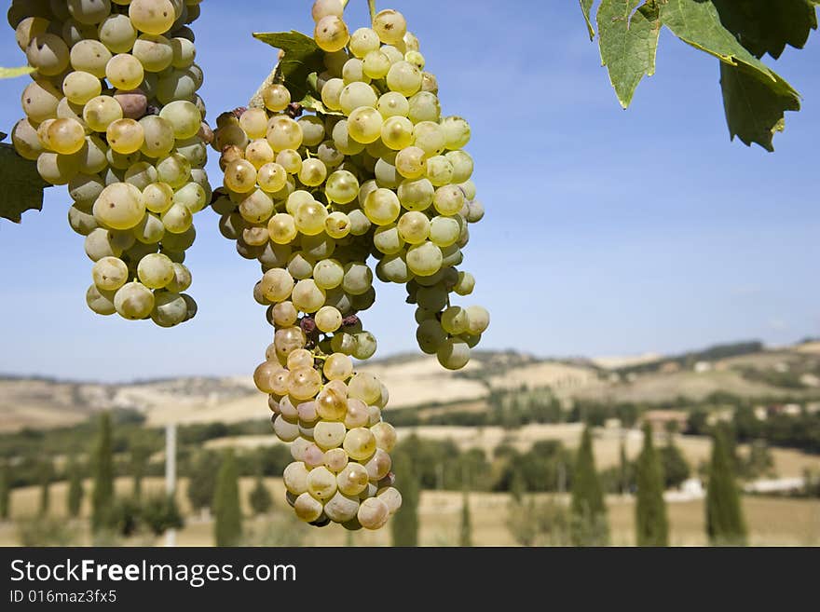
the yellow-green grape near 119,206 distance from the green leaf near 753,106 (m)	0.23
